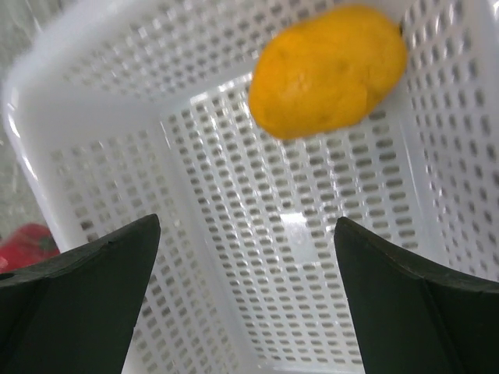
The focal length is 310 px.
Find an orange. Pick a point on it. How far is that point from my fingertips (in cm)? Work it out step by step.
Where the fingertips would meet: at (244, 223), depth ≈ 14.9 cm
Orange: at (327, 70), depth ≈ 14.9 cm
Forward = object depth - fingertip depth = 14.9 - 14.9 = 0.0 cm
Right of the fingertips ≈ 4.1 cm
Down from the fingertips ≈ -7.5 cm
Distance = √(forward² + right² + down²) = √(0.0² + 4.1² + (-7.5)²) = 8.5 cm
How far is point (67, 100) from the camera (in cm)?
20.0
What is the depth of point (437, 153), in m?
0.166
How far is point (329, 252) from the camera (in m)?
0.244
